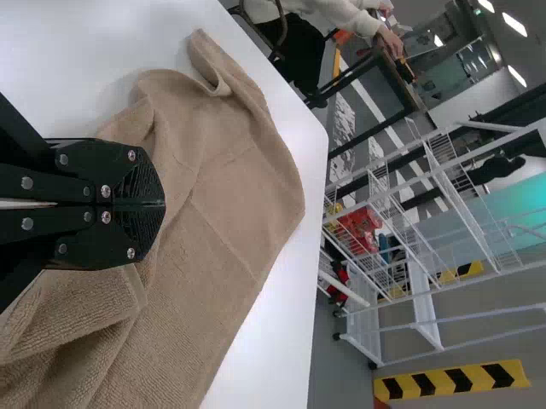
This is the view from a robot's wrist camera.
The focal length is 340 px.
Guess how far pixel column 482, row 239 is from the lens.
=> Roughly 1.57 m
For pixel column 48, row 47 and pixel column 363, row 31, which is farther from the camera?
=> Pixel column 363, row 31
Check whether pixel column 206, row 42 lies at a greater depth than pixel column 328, row 267. Write 1 for yes and 0 for no.
=> 0
